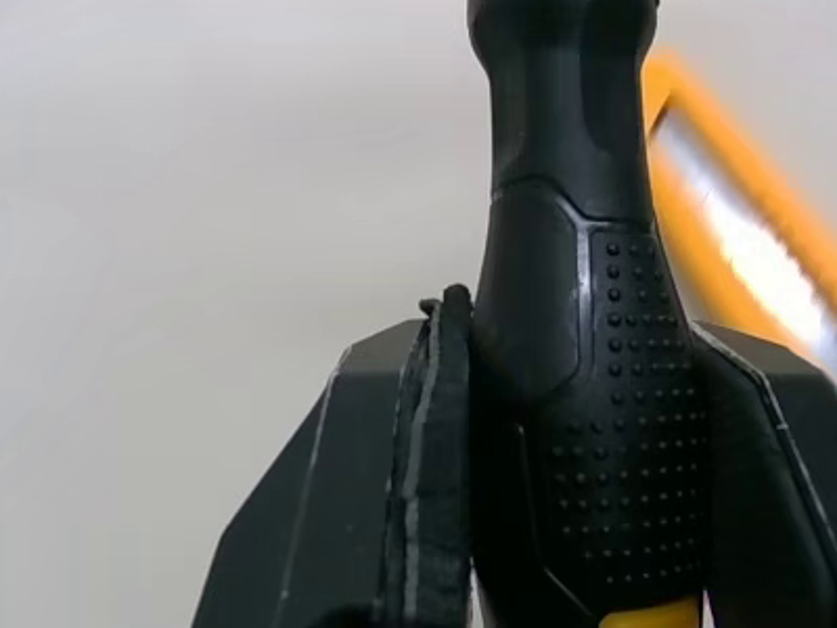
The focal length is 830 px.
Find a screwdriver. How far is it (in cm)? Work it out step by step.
Location: (591, 428)
Edges: (475, 308), (680, 307)
Span in pixels = sqrt((680 - 475)**2 + (308 - 307)**2) = 205 px
True span ~ 2.0 cm
Distance = focal length * true span / span in pixels = 830 * 2.0 / 205 = 8.1 cm
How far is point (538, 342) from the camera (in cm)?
7.8
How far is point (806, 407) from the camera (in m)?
0.069
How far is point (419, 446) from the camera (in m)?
0.064
